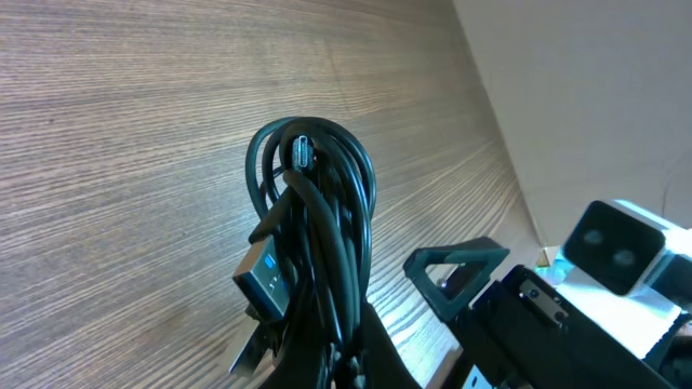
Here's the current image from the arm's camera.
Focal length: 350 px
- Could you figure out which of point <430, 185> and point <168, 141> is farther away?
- point <430, 185>
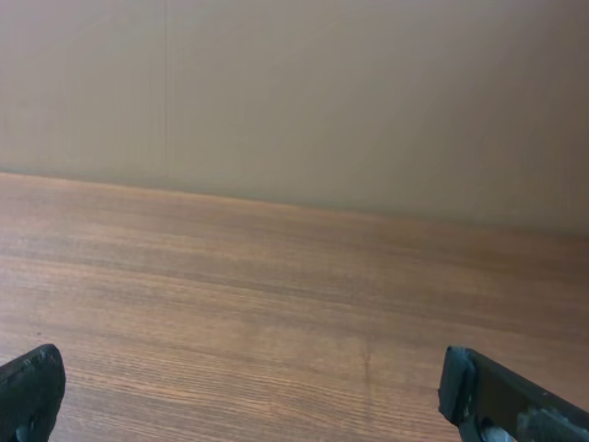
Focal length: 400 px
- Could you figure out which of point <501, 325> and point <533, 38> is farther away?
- point <533, 38>
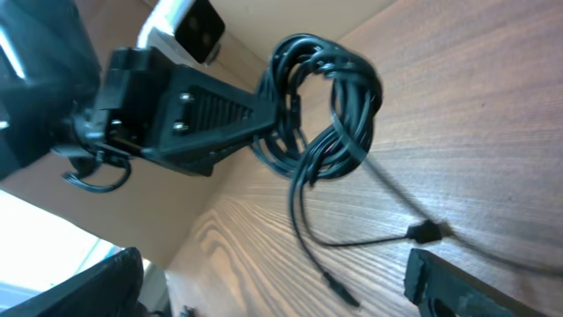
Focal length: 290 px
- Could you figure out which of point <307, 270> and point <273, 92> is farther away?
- point <307, 270>
